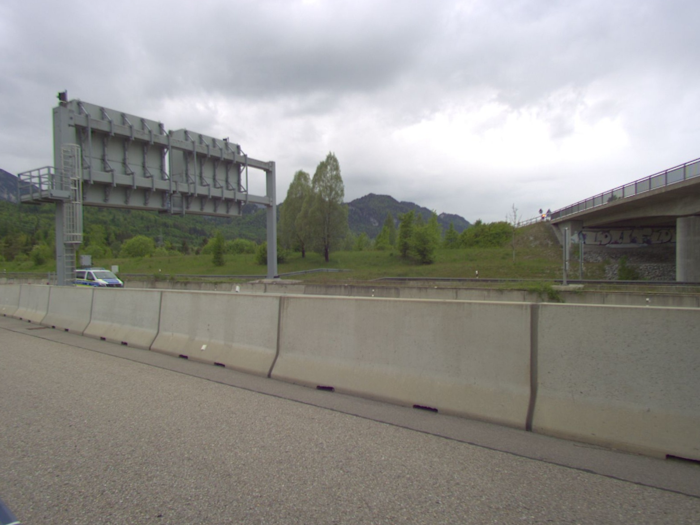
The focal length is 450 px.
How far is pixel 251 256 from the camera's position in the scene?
76510 mm

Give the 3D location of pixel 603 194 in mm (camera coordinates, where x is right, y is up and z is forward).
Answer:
(26078, 6829, 47376)

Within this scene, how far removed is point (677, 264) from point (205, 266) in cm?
6129

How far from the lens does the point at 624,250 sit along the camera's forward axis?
55592 mm

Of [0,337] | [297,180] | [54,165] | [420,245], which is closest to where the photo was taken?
[0,337]

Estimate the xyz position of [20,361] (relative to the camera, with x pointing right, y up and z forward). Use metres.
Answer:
(-5.64, -1.64, 7.38)

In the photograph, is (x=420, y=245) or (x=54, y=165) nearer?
(x=54, y=165)

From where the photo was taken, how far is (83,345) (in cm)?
941

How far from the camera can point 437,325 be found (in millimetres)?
4889

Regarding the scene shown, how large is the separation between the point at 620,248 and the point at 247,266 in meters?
50.0

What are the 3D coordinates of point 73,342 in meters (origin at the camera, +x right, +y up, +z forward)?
(-6.07, -1.72, 9.51)

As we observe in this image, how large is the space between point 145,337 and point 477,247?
61.5 m

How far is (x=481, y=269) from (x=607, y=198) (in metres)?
13.9

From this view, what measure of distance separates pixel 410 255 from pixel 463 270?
1482cm

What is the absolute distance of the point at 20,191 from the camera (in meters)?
20.1

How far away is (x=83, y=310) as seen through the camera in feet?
36.5

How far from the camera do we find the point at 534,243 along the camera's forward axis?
62.6 metres

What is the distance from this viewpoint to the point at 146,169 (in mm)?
24472

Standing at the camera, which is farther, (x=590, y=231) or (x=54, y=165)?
(x=590, y=231)

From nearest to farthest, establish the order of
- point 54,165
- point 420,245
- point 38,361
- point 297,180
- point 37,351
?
1. point 38,361
2. point 37,351
3. point 54,165
4. point 420,245
5. point 297,180

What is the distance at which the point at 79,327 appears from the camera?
35.9 ft

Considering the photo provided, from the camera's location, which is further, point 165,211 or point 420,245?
point 420,245

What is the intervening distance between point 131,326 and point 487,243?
62.0 meters
